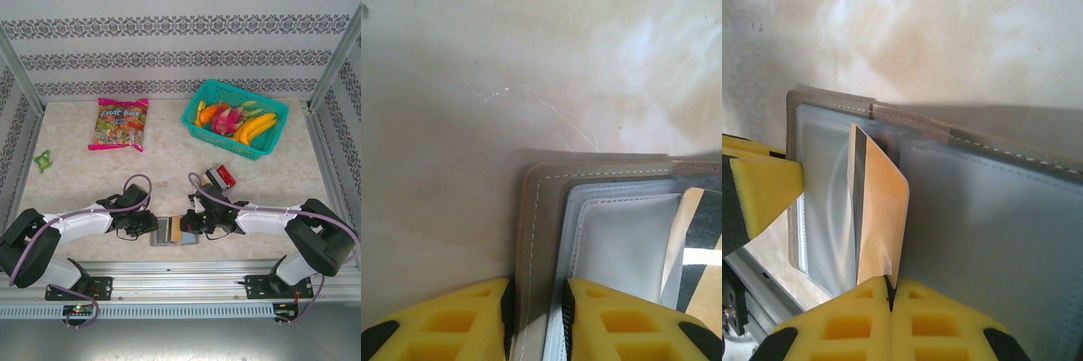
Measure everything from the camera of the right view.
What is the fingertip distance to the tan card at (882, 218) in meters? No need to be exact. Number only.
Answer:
0.03
